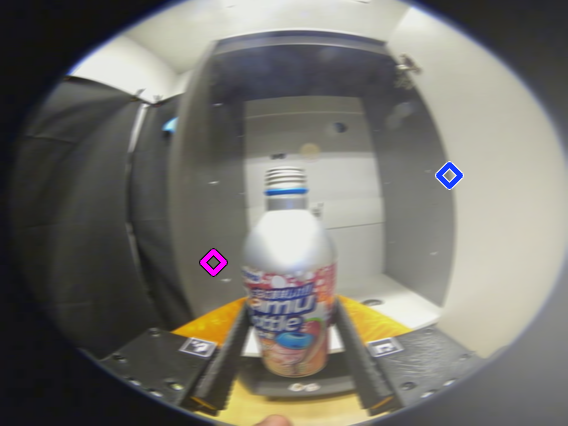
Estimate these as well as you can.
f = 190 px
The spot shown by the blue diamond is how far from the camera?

7.6 in

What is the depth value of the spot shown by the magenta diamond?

9.4 in

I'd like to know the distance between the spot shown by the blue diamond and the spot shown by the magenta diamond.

14.5 in

